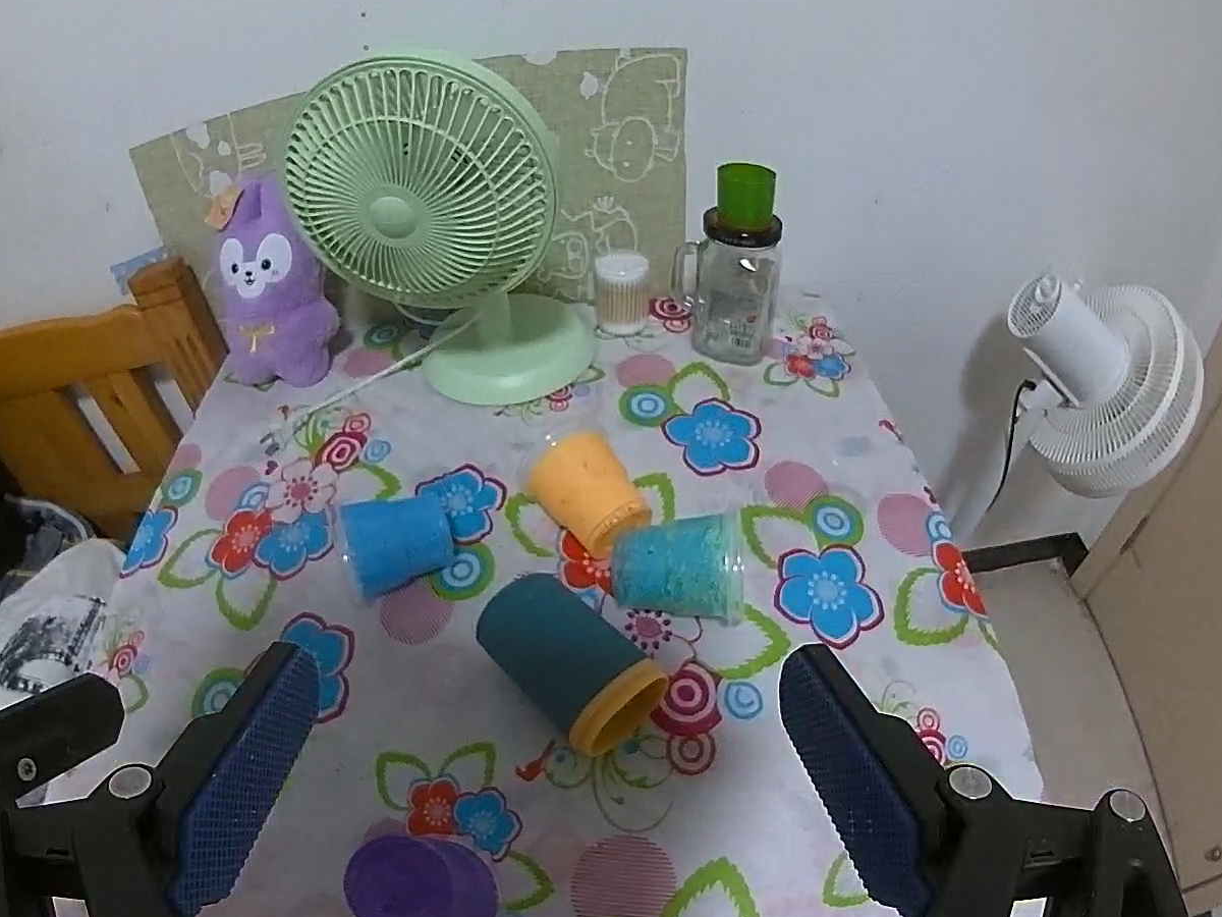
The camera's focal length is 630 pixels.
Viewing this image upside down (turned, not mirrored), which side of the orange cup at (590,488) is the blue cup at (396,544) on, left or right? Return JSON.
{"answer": "right"}

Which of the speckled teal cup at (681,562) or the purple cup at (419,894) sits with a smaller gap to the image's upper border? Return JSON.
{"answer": "the speckled teal cup"}

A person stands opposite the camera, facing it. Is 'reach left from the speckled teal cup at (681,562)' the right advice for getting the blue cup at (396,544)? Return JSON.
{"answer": "no"}

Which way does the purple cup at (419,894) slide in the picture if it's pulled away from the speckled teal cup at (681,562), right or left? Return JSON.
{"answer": "left"}

